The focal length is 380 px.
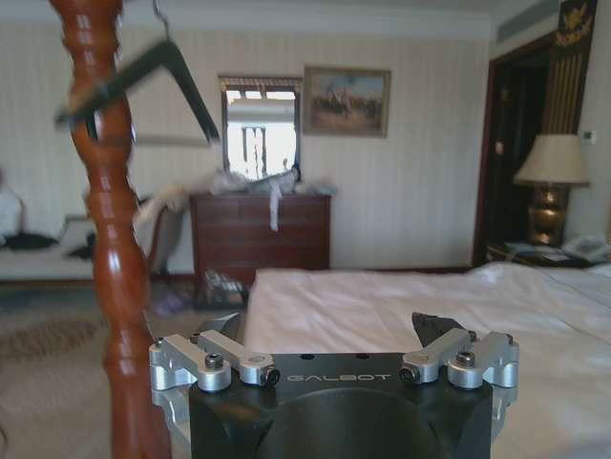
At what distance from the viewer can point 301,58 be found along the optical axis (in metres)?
3.439

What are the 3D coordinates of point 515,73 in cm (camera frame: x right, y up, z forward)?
(192.0, 148.6, 345.6)

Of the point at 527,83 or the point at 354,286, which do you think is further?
the point at 527,83

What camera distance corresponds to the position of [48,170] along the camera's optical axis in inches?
133.78

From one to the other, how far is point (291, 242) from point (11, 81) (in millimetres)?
2805

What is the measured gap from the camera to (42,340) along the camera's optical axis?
2.404m

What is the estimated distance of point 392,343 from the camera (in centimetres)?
109.4

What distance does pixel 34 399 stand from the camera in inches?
71.83

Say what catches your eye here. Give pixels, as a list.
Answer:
- black clothes hanger (170, 55)

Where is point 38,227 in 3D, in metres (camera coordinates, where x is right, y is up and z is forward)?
(-2.510, 0.061, 3.474)

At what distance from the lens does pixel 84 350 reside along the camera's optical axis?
230.4 centimetres

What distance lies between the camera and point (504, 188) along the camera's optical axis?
365.1 centimetres

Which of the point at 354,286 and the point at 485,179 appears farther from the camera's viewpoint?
the point at 485,179

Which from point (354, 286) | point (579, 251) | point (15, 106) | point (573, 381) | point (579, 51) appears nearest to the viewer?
point (573, 381)

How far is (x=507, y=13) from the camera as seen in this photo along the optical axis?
10.810 feet

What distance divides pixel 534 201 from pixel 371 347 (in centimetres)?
217.1

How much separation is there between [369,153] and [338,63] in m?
0.878

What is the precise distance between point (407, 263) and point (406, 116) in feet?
4.832
